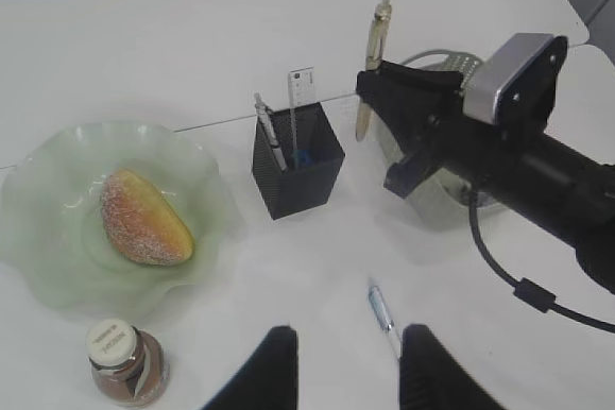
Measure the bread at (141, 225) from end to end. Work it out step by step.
Actual size ≈ 11.0 cm
Opposite edges: (106, 179), (171, 264)
Apparent size = √((171 − 106)² + (264 − 179)²) = 107 px
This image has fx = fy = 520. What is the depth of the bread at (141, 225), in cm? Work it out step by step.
Depth = focal length × actual size / apparent size = 520 × 11.0 / 107 = 53.5 cm
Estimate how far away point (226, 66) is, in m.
0.709
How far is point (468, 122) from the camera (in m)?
0.353
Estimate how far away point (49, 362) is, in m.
0.506
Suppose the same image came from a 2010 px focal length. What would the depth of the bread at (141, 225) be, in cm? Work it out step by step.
Depth = focal length × actual size / apparent size = 2010 × 11.0 / 107 = 206.6 cm
